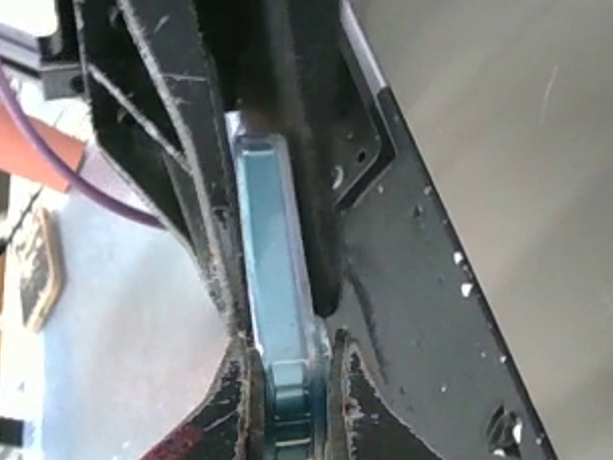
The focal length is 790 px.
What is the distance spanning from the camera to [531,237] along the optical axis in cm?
32.3

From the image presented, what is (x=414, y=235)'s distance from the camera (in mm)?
380

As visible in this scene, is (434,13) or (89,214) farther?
(89,214)

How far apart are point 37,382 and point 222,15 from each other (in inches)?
25.53

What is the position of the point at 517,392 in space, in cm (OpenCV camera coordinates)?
(8.2, 6.3, 30.5)

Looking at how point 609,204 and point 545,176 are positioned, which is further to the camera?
point 545,176

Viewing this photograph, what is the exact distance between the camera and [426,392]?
34.1 centimetres

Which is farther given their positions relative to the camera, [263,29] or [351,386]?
[263,29]

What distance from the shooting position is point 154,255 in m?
0.616

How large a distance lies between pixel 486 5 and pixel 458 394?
0.626ft

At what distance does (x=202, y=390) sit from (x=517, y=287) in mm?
244

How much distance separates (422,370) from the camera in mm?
347

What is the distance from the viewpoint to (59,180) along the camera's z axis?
844 millimetres

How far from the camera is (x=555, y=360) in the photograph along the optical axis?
29.5cm

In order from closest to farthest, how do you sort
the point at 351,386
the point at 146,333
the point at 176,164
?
the point at 351,386 → the point at 176,164 → the point at 146,333

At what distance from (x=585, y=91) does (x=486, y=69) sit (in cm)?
6.5

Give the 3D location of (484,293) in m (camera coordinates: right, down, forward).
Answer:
(0.076, 0.027, 0.335)

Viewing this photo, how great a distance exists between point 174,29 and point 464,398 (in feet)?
0.702

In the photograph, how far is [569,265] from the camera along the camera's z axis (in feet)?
0.994

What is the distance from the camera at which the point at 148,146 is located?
0.211 metres

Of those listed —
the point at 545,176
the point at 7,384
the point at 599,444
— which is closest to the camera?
the point at 599,444

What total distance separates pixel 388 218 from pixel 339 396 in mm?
292

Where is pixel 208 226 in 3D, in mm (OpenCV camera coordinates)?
(-21, -1, 172)
